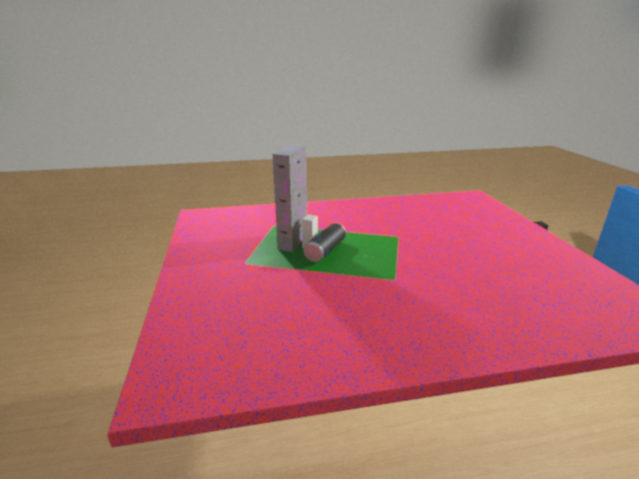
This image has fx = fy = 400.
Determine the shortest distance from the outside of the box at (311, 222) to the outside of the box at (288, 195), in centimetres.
1.5 cm.
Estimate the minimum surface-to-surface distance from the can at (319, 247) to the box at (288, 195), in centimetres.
4.4 cm.
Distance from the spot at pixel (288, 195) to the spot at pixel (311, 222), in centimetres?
9.0 cm.
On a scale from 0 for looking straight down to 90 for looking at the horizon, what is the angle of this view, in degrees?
64 degrees.
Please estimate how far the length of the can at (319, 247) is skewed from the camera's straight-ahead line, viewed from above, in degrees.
28 degrees.
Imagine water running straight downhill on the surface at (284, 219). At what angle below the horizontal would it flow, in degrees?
90 degrees.
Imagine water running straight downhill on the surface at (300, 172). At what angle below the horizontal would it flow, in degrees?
90 degrees.
